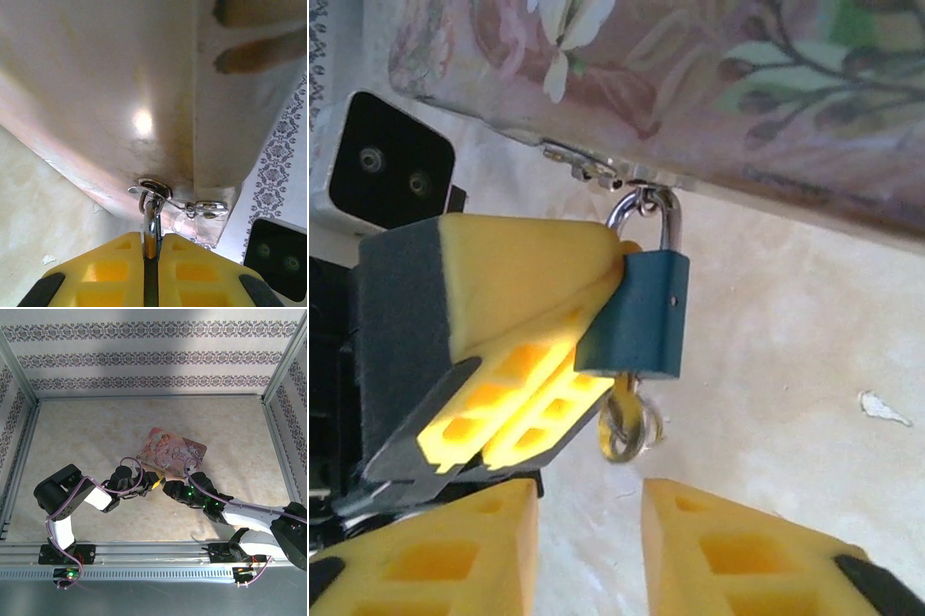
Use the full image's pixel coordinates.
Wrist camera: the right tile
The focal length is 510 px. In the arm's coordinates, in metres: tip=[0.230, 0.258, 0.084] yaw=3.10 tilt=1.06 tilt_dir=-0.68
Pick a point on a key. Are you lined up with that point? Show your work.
Key: pixel (625, 424)
Where the gripper would land, going straight down: (815, 458)
Error right in the image ≈ -0.001 m
Error up in the image ≈ 0.014 m
Image right, in the arm's axes = (cos(yaw), sin(yaw)) = (cos(3.10), sin(3.10)) = (-0.999, 0.042)
Image up, in the arm's axes = (-sin(yaw), cos(yaw)) = (-0.042, -0.999)
Move = error right * image right + error up * image up = -0.001 * (-0.999, 0.042) + 0.014 * (-0.042, -0.999) = (0.000, -0.014) m
Target = tip + move = (0.230, 0.258) + (0.000, -0.014) = (0.230, 0.244) m
Length of the move = sqrt(0.000^2 + (-0.014)^2) = 0.014 m
Lined up (within 0.02 m)? 0.014 < 0.02, so yes
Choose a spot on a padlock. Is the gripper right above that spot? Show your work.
Padlock: pixel (640, 314)
Where the gripper would land, going straight down: (815, 458)
Error right in the image ≈ 0.004 m
Error up in the image ≈ 0.035 m
Image right, in the arm's axes = (cos(yaw), sin(yaw)) = (cos(3.10), sin(3.10)) = (-0.999, 0.042)
Image up, in the arm's axes = (-sin(yaw), cos(yaw)) = (-0.042, -0.999)
Move = error right * image right + error up * image up = 0.004 * (-0.999, 0.042) + 0.035 * (-0.042, -0.999) = (-0.005, -0.035) m
Target = tip + move = (0.230, 0.258) + (-0.005, -0.035) = (0.225, 0.223) m
Length of the move = sqrt((-0.005)^2 + (-0.035)^2) = 0.035 m
Lined up (within 0.02 m)? 0.035 >= 0.02, so no
